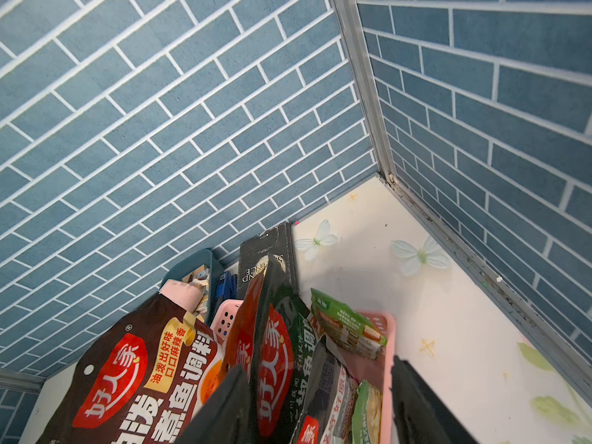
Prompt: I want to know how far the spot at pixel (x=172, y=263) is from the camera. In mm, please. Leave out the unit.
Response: 712

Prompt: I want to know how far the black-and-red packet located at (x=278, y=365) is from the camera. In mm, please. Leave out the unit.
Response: 240

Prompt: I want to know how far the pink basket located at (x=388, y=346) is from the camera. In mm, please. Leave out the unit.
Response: 313

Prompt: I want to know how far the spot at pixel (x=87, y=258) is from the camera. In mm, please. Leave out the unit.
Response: 652

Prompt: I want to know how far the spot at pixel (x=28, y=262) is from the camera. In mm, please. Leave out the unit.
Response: 625

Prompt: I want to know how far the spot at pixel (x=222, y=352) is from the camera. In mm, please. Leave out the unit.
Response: 426

